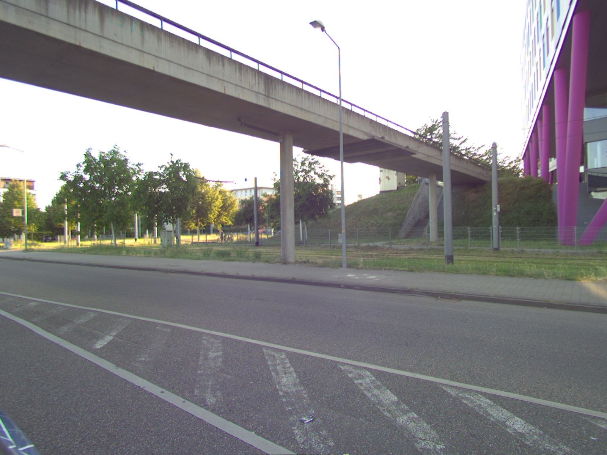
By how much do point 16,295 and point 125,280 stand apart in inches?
136

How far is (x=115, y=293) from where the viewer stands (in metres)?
9.61

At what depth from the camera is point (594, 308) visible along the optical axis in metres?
7.39

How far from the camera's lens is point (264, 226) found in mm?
41852

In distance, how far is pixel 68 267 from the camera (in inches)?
713

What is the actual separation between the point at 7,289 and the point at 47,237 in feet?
248

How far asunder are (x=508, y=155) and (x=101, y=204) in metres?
62.8

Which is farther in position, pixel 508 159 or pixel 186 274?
pixel 508 159

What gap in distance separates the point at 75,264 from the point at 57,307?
12.9 meters

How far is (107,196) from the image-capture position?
28.2 meters

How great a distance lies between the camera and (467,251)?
22551mm

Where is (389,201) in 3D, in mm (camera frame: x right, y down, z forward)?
(9882, -2968, 43983)

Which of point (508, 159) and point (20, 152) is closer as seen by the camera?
point (20, 152)

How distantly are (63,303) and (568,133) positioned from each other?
25.4 meters

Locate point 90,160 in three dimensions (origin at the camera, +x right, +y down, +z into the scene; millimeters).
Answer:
(-15895, -4880, 27878)

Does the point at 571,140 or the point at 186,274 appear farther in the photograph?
the point at 571,140

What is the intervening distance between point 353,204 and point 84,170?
1164 inches

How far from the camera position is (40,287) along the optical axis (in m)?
10.5

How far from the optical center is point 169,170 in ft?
76.4

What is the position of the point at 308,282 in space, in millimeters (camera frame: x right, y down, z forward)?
(140, 1596, 11390)

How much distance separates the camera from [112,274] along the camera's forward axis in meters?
14.4

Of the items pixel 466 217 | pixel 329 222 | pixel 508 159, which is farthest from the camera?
pixel 508 159

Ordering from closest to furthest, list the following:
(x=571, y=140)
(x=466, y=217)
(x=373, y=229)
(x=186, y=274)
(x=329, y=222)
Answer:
(x=186, y=274), (x=571, y=140), (x=466, y=217), (x=373, y=229), (x=329, y=222)
